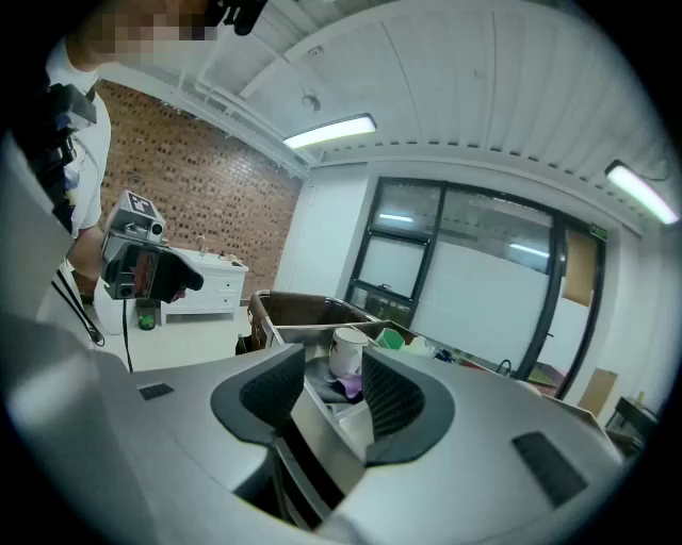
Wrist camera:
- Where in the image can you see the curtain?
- I can't answer that: there isn't a curtain in the photo.
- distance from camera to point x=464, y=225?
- 1.72 m
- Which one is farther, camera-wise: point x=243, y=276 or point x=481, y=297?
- Point x=243, y=276
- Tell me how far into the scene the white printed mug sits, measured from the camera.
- 0.30 m
